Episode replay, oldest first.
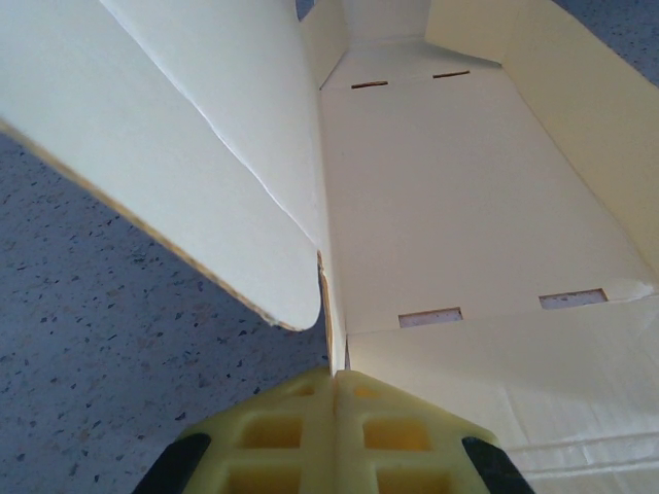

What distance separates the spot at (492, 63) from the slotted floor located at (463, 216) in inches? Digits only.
4.4

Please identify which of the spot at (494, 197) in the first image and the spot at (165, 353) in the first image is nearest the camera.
spot at (165, 353) in the first image

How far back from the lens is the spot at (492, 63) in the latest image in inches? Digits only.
8.4

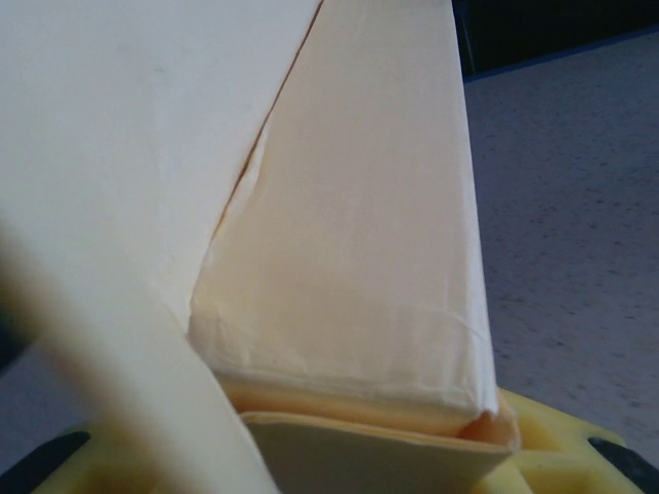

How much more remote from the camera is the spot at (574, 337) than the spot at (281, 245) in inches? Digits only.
4.9

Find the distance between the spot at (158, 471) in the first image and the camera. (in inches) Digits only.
2.1

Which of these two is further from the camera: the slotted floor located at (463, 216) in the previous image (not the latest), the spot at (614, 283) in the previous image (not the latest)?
slotted floor located at (463, 216) in the previous image (not the latest)

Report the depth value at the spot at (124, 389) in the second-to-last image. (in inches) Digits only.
5.0

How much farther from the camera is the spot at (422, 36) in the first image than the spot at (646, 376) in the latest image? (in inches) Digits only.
2.3

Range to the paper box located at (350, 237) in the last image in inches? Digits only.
3.2

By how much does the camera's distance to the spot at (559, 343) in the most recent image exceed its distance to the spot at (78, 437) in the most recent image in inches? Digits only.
5.6

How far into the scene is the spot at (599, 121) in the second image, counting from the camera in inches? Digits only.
14.0

